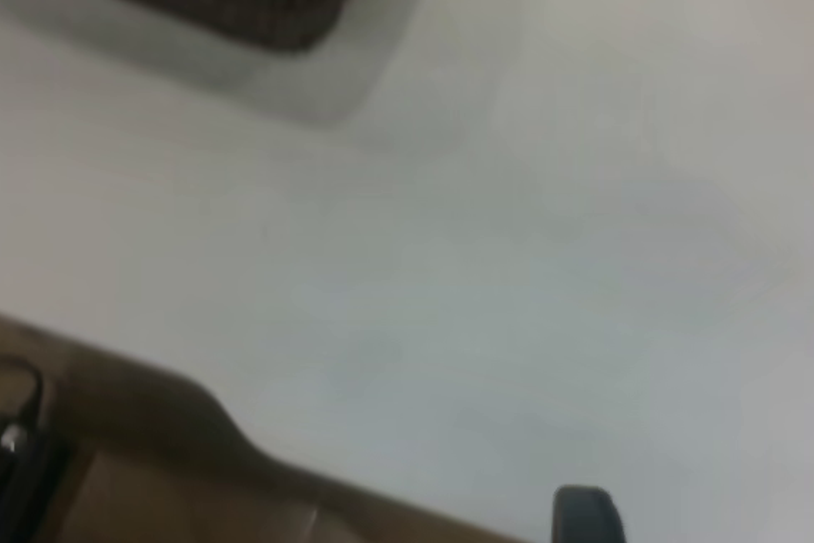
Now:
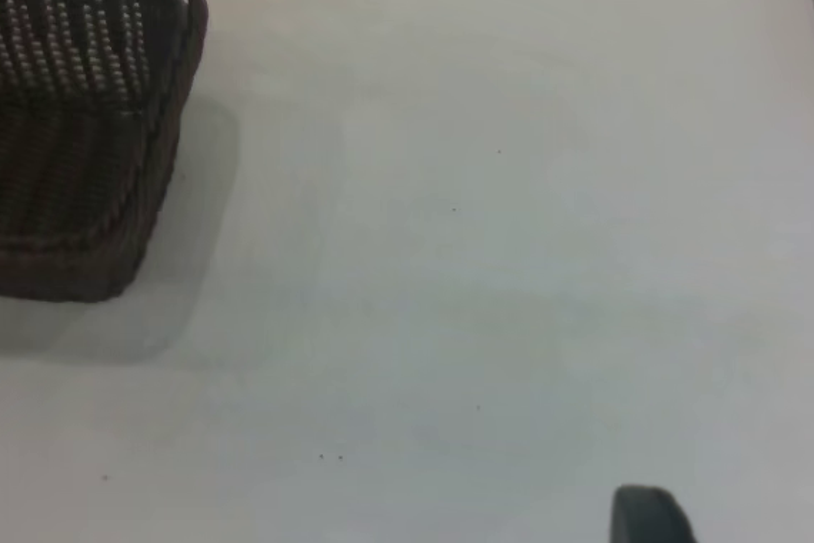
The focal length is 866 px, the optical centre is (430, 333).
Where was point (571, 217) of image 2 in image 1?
[795, 78]
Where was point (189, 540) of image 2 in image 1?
[329, 316]
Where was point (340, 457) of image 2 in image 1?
[485, 276]
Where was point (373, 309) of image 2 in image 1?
[554, 131]
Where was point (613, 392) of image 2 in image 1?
[778, 281]
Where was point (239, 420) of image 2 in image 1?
[397, 214]
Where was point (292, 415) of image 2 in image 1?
[448, 222]
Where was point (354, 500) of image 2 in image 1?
[488, 321]
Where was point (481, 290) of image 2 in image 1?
[673, 138]
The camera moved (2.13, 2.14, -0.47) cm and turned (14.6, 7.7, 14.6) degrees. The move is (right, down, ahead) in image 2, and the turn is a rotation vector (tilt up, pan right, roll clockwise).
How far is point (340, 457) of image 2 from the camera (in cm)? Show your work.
Same point in image 1: (485, 276)
Lens distortion: small
Corrected for the turn = (485, 276) rotated by (-14.6, -7.7, -14.6) degrees = (381, 499)
Parallax in y = 499 - 457 = 42 px
Pixels from centre = 499 - 333 = 166 px
Depth = (focal length * move down - pixels from centre * move ahead) / parallax = (866 * 2.14 - 166 * (-0.47)) / 42 = (1853.24 - (-78.02)) / 42 = 1931.26 / 42 = 46.0 cm
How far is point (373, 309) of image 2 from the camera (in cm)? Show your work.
Same point in image 1: (554, 131)
Lens distortion: small
Corrected for the turn = (554, 131) rotated by (-14.6, -7.7, -14.6) degrees = (410, 345)
Parallax in x = 410 - 373 = 37 px
Pixels from centre = 410 - 430 = -20 px
Depth = (focal length * move right - pixels from centre * move ahead) / parallax = (866 * 2.13 - (-20) * (-0.47)) / 37 = (1844.58 - 9.4) / 37 = 1835.18 / 37 = 49.6 cm
